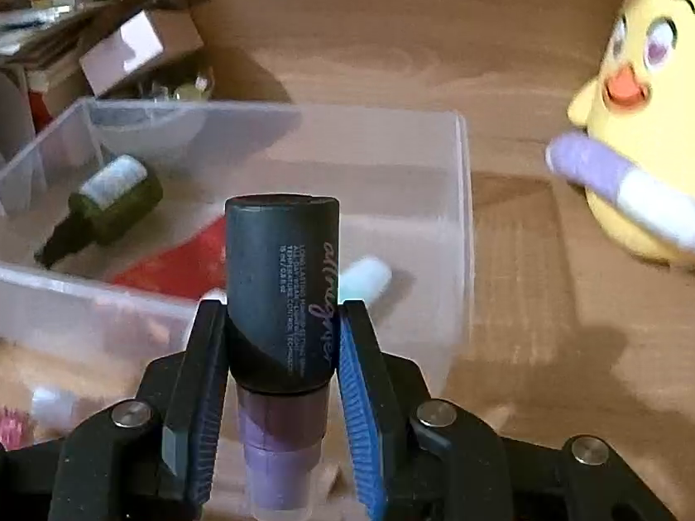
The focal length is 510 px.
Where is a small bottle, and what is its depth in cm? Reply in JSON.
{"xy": [122, 193], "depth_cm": 31.2}
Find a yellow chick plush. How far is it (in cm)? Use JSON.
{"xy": [687, 115], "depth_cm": 18.9}
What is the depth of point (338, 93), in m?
0.406
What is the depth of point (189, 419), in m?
0.078
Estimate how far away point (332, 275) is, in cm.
11.2
